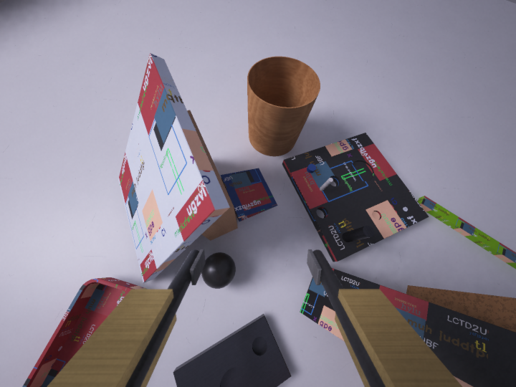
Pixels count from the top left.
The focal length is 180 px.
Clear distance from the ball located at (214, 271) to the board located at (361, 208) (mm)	123
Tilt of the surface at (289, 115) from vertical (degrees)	1
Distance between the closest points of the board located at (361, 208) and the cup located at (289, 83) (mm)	15
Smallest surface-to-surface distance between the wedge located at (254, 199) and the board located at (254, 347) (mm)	117
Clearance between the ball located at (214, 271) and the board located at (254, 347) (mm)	49
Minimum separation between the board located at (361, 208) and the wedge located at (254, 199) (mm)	37
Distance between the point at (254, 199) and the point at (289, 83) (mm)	180
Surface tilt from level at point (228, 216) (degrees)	90
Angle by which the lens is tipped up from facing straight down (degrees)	22
